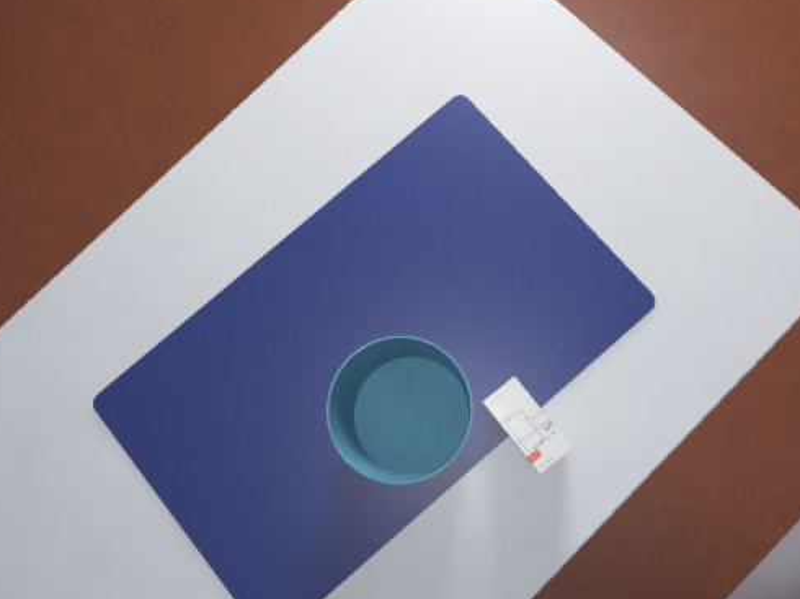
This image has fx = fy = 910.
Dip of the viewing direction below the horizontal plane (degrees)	77 deg
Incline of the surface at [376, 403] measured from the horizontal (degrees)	0 deg
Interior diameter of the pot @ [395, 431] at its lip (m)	0.139 m
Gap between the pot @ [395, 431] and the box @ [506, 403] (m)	0.010 m
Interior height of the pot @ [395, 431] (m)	0.100 m
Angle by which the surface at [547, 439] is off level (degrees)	0 deg
